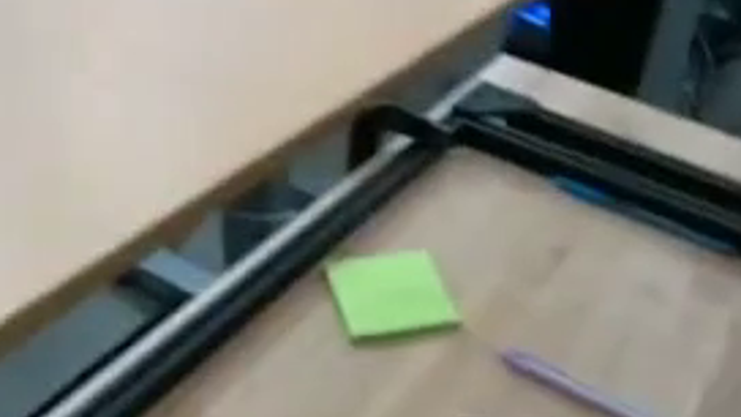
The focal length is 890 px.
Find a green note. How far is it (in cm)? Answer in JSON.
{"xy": [393, 298], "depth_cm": 59.6}
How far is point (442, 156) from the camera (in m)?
0.744
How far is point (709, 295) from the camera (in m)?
0.643
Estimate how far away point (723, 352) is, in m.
0.599
